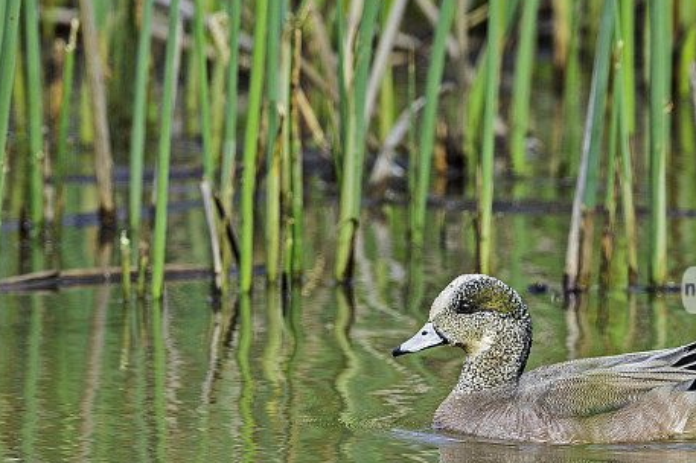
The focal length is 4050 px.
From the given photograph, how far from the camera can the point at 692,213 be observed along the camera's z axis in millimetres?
19012

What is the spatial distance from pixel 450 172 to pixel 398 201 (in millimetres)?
454

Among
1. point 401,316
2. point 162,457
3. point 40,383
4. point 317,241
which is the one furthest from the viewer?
point 317,241

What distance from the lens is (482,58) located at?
16.8 m

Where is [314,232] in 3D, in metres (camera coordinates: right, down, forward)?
(-0.15, 0.00, 18.08)

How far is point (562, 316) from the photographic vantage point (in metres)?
14.6

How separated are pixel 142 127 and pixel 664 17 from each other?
2.11 metres

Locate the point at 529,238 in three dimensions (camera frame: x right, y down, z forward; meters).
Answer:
(0.80, 0.03, 17.84)

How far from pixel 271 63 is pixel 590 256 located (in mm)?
1974

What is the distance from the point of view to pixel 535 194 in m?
19.8

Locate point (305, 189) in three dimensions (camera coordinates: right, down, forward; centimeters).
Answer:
(-21, -21, 2001)

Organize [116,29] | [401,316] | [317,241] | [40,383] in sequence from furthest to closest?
[116,29], [317,241], [401,316], [40,383]

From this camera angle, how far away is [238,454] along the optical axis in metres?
10.6

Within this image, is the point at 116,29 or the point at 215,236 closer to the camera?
the point at 215,236

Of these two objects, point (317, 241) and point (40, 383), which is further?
point (317, 241)

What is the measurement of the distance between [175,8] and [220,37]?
14.9 feet

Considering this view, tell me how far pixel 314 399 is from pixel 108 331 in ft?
7.14

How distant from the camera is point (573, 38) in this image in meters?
23.8

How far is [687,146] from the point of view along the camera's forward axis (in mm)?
23435

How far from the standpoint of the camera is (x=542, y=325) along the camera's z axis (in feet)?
47.3

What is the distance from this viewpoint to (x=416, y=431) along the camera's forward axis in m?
11.4

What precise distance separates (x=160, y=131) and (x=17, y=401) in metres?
2.11
